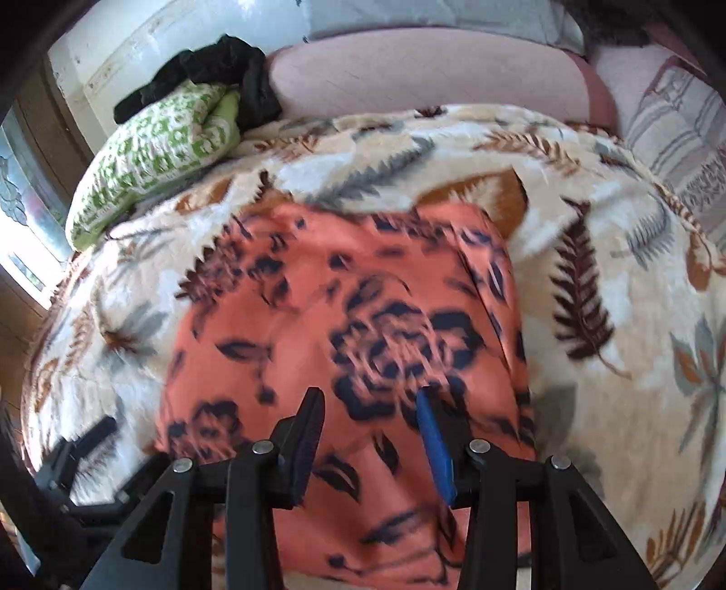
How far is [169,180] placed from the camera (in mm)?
374

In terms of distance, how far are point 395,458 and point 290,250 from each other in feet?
0.520

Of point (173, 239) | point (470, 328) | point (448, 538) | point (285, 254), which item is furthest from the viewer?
point (173, 239)

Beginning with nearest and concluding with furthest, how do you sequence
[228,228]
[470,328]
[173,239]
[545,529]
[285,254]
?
[545,529] < [470,328] < [285,254] < [228,228] < [173,239]

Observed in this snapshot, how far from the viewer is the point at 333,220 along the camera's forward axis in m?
0.205

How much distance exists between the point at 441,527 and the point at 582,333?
172 millimetres

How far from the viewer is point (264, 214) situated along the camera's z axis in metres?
0.222

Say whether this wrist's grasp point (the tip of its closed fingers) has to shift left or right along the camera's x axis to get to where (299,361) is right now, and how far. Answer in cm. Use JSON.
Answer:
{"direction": "left", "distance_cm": 3.7}

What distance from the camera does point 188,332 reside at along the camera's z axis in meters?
0.156

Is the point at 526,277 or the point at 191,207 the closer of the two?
the point at 526,277

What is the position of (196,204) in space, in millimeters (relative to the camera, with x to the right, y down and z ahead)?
(-267, -181, 348)

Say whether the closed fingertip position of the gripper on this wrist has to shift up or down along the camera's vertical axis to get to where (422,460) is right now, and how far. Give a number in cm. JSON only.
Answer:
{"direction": "down", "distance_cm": 2.7}

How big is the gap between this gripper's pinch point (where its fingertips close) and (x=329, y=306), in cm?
5.7

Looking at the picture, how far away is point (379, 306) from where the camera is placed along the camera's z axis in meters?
0.151

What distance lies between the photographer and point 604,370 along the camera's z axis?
150 millimetres

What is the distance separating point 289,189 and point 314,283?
0.221 meters

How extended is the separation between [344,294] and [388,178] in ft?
0.701

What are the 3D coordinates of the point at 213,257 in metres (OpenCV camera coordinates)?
(-0.130, -0.053, 0.204)

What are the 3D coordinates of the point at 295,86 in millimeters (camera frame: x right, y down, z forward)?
(-134, -430, 364)

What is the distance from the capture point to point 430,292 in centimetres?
15.1

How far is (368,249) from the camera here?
183 millimetres

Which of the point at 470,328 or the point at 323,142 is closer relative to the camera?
the point at 470,328

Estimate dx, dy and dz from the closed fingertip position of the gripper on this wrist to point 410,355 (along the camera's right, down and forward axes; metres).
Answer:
(0.020, -0.020, 0.006)

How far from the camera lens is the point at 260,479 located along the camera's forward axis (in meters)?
0.063

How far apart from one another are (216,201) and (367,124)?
0.280 metres

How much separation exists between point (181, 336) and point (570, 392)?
0.875ft

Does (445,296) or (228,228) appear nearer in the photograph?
(445,296)
